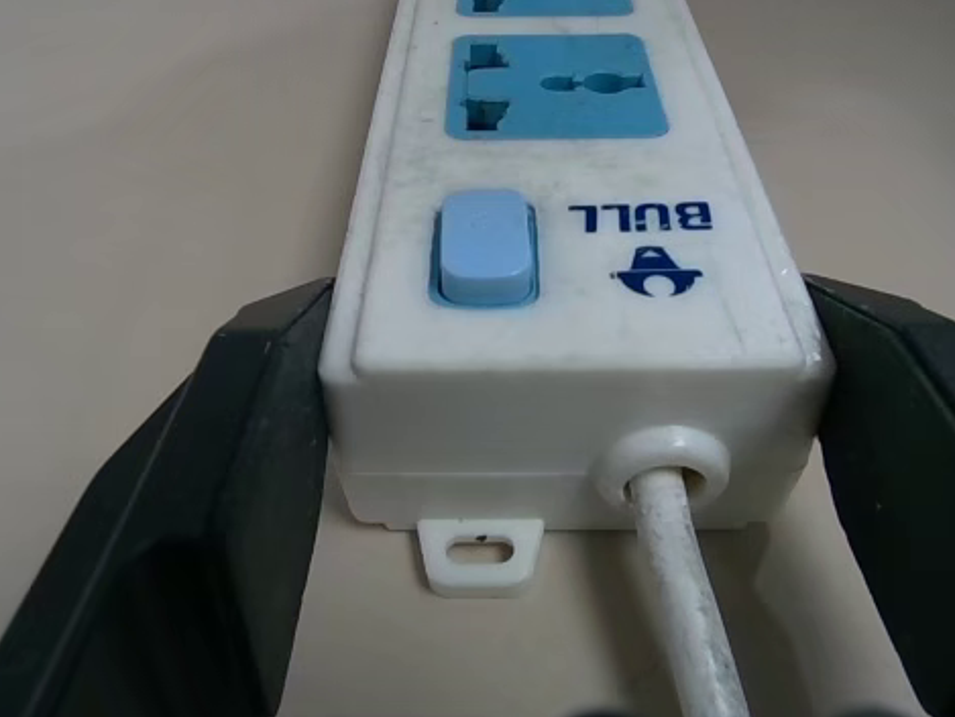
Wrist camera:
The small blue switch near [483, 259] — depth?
8.9 centimeters
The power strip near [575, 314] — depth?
8.8 centimeters
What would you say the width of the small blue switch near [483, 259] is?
1.1 centimeters
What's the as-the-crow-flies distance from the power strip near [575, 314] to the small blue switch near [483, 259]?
1.2 centimeters
